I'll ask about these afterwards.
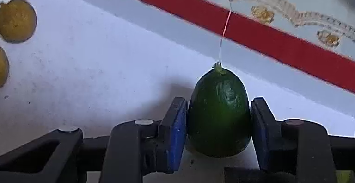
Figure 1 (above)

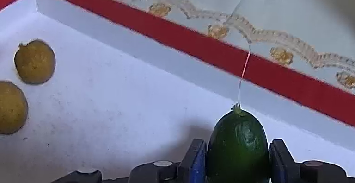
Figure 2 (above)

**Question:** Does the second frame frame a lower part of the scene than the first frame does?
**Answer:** no

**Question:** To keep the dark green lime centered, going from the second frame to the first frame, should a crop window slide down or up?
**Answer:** up

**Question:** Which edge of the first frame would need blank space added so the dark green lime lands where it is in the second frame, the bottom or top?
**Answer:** top

